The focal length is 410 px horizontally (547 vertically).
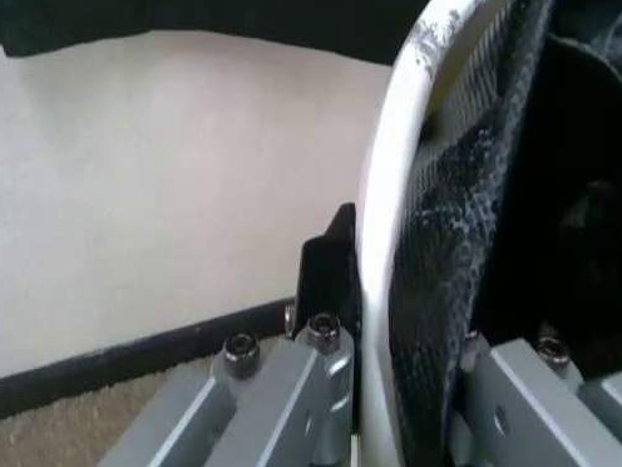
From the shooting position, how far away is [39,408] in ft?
1.57

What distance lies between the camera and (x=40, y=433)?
0.47 m

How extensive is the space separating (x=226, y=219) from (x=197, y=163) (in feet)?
0.22

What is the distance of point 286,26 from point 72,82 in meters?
0.16

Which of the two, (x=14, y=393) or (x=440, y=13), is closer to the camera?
(x=440, y=13)

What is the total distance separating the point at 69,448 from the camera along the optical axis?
464 mm

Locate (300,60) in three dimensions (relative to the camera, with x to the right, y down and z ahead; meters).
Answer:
(-0.009, -0.116, 0.364)

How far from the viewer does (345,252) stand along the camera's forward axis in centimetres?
10.9

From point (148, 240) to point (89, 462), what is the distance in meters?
0.21

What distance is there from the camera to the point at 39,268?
38.2cm

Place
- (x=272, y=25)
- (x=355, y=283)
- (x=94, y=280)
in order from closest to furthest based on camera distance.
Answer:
(x=355, y=283)
(x=272, y=25)
(x=94, y=280)

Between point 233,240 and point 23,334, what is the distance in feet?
0.72

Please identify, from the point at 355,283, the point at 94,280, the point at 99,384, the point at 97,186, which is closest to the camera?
the point at 355,283

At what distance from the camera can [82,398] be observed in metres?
0.49

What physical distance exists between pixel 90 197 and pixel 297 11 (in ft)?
0.71

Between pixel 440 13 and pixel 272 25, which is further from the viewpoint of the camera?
pixel 272 25

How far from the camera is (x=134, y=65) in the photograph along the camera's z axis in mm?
312

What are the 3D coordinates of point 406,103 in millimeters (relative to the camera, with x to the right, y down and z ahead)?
(25, -26, 105)

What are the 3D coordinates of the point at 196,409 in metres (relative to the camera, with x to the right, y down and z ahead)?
(-0.020, 0.023, 0.073)

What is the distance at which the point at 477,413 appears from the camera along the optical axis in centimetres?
8.3

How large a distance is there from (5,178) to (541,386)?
379mm

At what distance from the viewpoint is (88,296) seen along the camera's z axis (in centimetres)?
42.5
